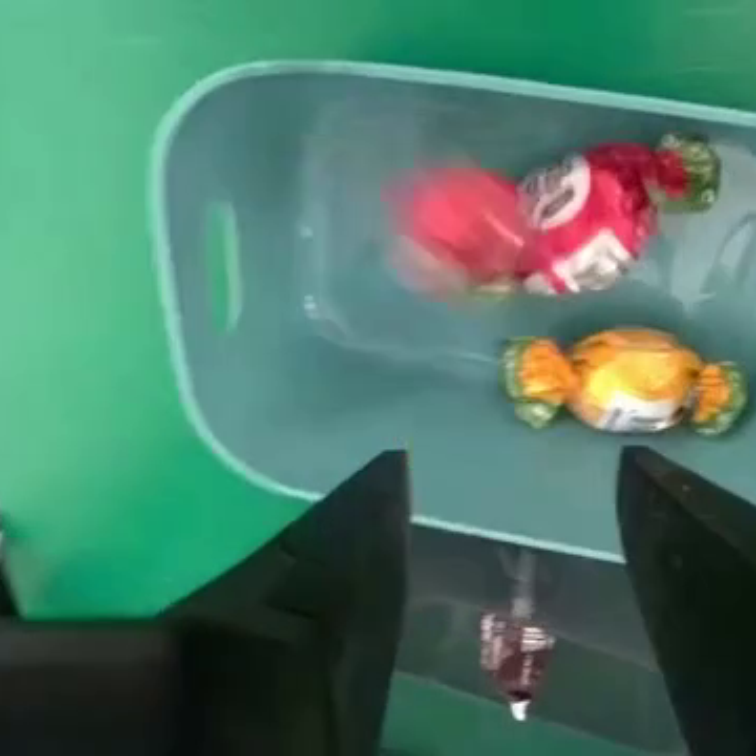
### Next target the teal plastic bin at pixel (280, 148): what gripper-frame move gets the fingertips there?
Approximately 2.1 inches to the left, 1.9 inches up and 3.4 inches forward.

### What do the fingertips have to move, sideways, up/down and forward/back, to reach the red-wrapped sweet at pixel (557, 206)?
Approximately 0.7 inches to the right, 1.4 inches up and 2.9 inches forward.

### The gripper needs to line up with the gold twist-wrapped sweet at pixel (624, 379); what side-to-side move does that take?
Close to 1.4 inches to the right.

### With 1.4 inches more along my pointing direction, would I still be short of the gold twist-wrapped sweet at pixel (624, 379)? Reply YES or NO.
YES

